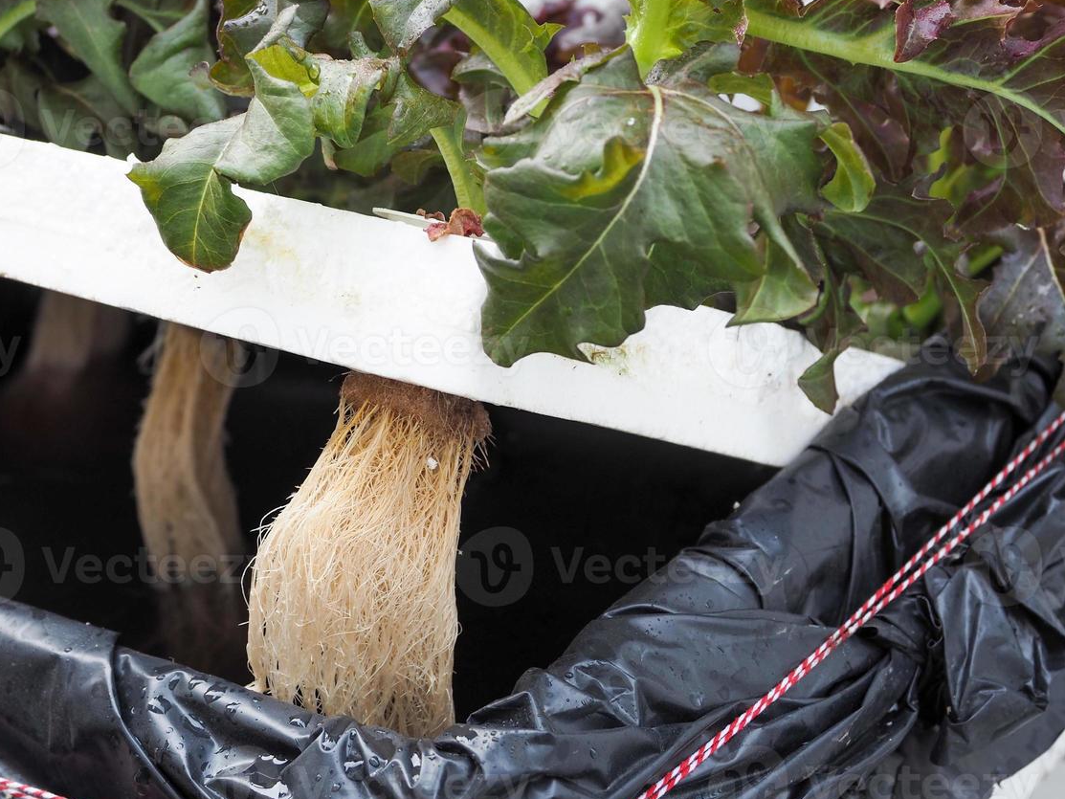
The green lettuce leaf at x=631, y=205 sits 444 mm from the camera.
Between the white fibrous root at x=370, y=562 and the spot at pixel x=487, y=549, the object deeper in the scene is the spot at pixel x=487, y=549.
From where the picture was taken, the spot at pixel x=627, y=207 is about 444 mm away.
